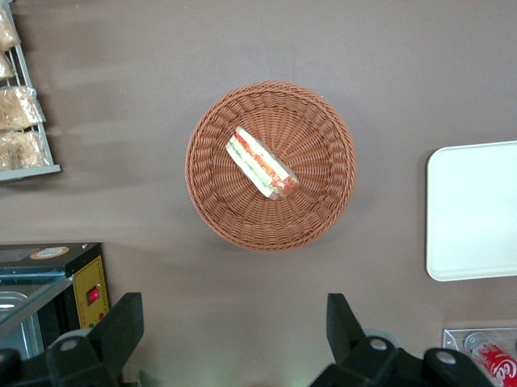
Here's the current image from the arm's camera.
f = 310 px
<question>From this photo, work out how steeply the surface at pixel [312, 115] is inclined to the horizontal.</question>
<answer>60 degrees</answer>
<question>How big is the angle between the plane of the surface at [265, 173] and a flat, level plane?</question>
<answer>40 degrees</answer>
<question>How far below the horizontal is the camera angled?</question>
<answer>79 degrees</answer>
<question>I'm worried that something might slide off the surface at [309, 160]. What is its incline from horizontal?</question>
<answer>2 degrees</answer>
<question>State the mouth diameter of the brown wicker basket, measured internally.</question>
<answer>27.3 centimeters</answer>
